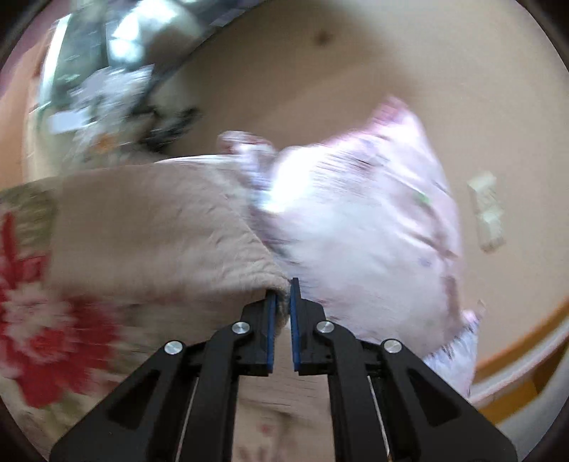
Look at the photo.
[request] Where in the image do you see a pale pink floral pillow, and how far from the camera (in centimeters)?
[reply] [359, 220], 31.2 centimetres
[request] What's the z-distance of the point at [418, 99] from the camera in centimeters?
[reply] 32.7 centimetres
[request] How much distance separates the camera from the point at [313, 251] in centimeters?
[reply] 32.4 centimetres
